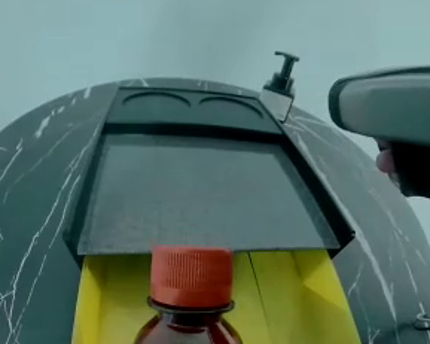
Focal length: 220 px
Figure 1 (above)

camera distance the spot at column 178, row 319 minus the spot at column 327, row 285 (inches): -3.8
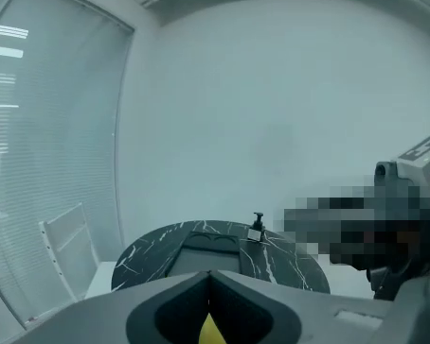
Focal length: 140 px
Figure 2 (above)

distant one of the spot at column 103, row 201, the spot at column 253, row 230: spot at column 103, row 201
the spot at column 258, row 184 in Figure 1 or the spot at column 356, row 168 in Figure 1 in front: spot at column 258, row 184 in Figure 1
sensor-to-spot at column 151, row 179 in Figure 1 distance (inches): 7.3
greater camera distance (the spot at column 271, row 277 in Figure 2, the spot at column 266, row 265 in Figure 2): spot at column 266, row 265 in Figure 2
